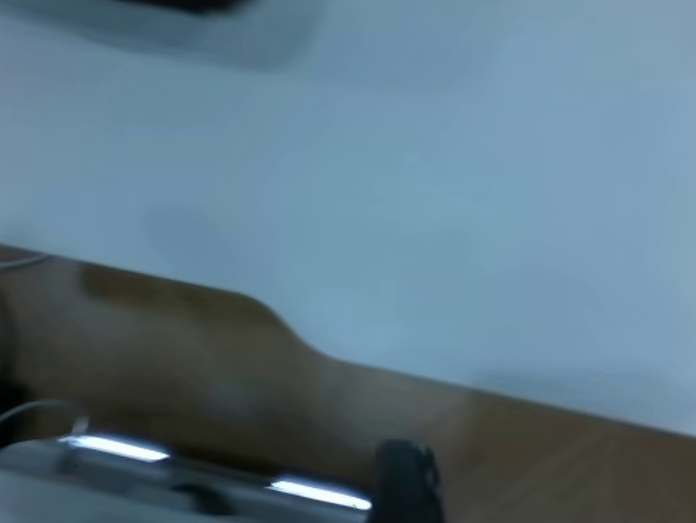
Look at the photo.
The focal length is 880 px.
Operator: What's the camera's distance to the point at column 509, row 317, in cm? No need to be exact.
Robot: 47 cm or so.
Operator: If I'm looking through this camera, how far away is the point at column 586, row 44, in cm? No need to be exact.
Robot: Roughly 48 cm from the viewpoint.
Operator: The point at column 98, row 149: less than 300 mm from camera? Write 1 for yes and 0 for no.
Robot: 0
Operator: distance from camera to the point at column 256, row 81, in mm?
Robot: I'd estimate 495 mm.
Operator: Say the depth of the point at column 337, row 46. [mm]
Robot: Maybe 492 mm.
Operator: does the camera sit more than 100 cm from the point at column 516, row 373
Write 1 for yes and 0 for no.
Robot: 0
